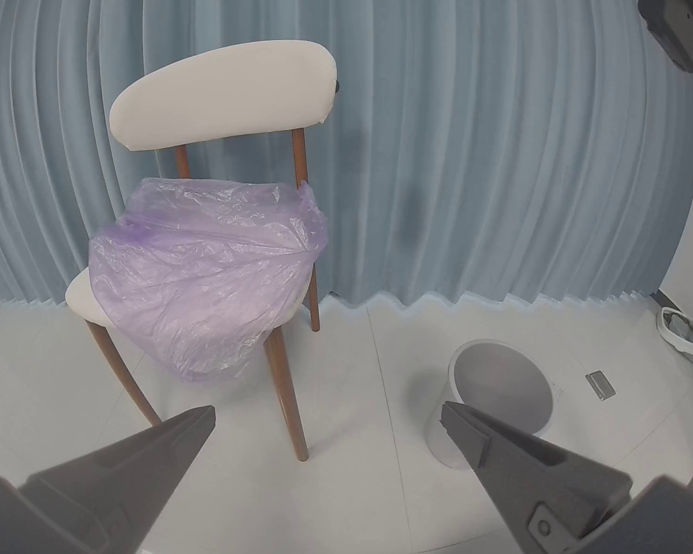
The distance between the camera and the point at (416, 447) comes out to 496 mm.
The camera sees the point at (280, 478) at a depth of 417 mm.
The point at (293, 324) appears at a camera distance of 850 mm.
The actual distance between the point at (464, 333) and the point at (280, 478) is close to 749 mm.
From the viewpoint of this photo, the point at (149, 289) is 215 mm away.
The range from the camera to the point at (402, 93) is 584 mm.
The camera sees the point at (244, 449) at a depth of 460 mm.
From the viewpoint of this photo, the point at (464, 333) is 837 mm away.
